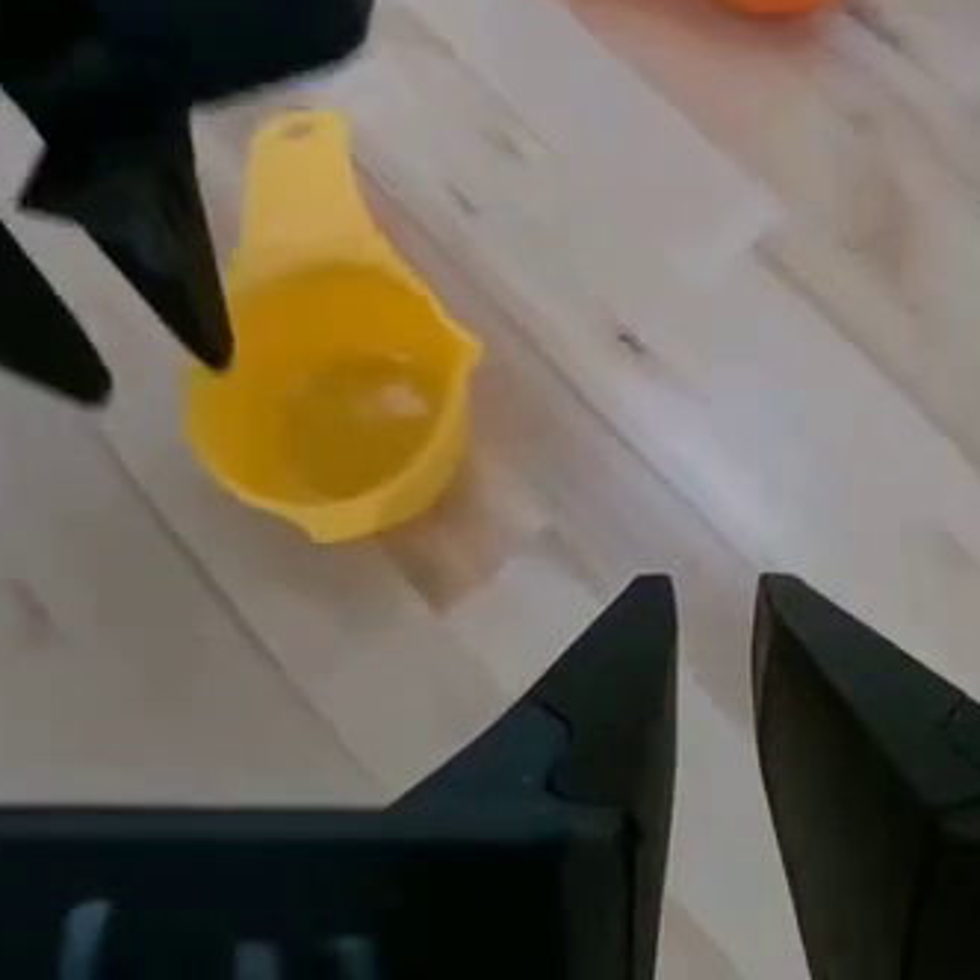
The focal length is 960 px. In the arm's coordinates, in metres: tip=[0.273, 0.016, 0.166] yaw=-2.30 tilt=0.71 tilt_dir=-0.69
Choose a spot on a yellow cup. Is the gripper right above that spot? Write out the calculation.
Yellow cup: pixel (326, 429)
Where the gripper would land: (684, 724)
Gap right in the image ≈ -0.110 m
Gap up in the image ≈ 0.089 m
Image right, in the arm's axes = (cos(yaw), sin(yaw)) = (cos(-2.30), sin(-2.30)) = (-0.666, -0.746)
Image up, in the arm's axes = (-sin(yaw), cos(yaw)) = (0.746, -0.666)
Move = gap right × image right + gap up × image up = -0.110 × (-0.666, -0.746) + 0.089 × (0.746, -0.666) = (0.140, 0.023) m
Goal = tip + move = (0.273, 0.016) + (0.140, 0.023) = (0.413, 0.039) m
Distance to move = √(0.140² + 0.023²) = 0.142 m
Lined up (within 0.02 m)? 0.142 ≥ 0.02, so no
